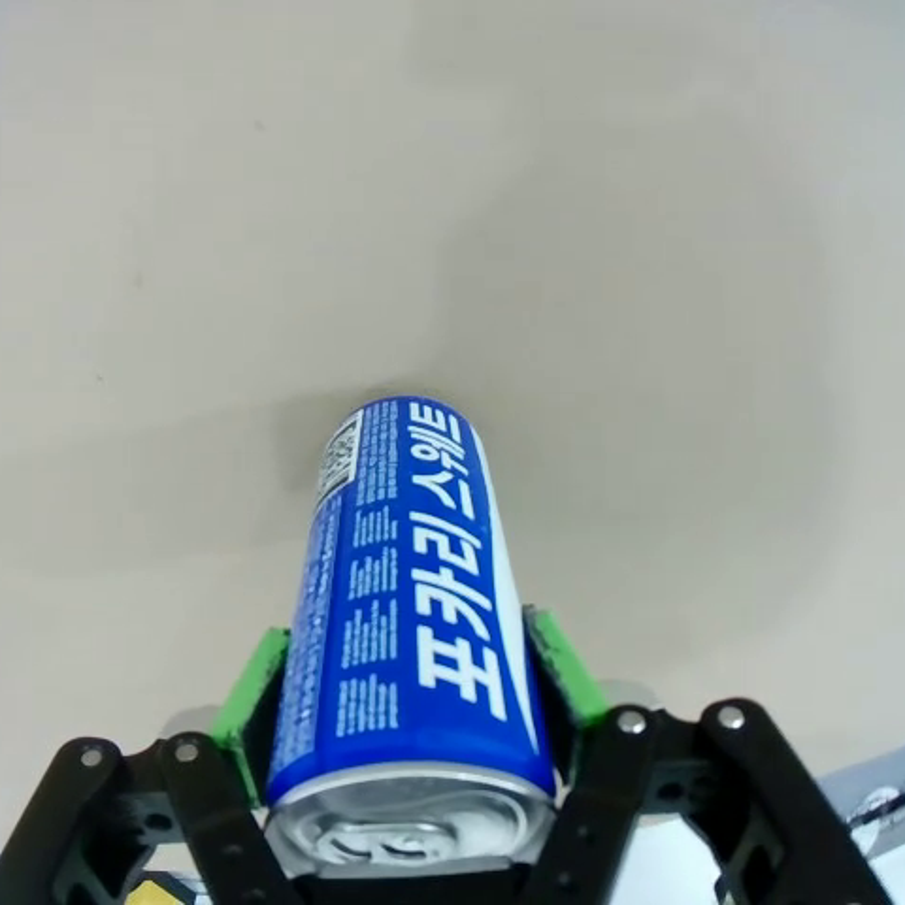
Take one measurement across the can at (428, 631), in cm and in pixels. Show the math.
Actual span ≈ 4.4 cm
Edges: (290, 636), (522, 629)
Span in pixels = √((522 - 290)² + (636 - 629)²) = 232 px
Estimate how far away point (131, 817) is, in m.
0.09
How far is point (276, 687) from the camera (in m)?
0.12
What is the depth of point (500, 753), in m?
0.09
